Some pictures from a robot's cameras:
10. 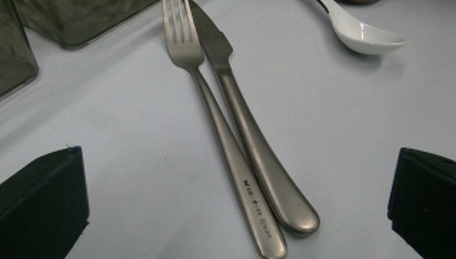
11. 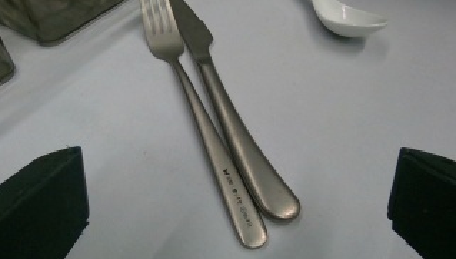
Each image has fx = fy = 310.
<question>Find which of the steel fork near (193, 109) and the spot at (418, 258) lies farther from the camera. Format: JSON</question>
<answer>{"answer": "steel fork near (193, 109)"}</answer>
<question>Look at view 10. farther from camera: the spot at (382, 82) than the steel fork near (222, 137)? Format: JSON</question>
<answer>{"answer": true}</answer>
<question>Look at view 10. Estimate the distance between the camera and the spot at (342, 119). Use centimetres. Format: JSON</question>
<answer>{"answer_cm": 19.8}</answer>
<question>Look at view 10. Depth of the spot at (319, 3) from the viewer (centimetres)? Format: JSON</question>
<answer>{"answer_cm": 29.9}</answer>
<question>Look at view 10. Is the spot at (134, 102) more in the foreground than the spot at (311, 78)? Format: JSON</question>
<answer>{"answer": true}</answer>
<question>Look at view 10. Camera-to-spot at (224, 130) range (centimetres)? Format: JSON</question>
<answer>{"answer_cm": 17.2}</answer>
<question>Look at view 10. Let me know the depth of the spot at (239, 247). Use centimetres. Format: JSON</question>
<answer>{"answer_cm": 13.5}</answer>
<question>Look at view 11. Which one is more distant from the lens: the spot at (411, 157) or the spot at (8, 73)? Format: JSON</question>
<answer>{"answer": "spot at (8, 73)"}</answer>
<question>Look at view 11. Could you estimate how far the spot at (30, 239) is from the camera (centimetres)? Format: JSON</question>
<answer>{"answer_cm": 6.2}</answer>
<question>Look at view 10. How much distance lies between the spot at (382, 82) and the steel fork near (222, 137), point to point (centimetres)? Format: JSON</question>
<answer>{"answer_cm": 13.4}</answer>
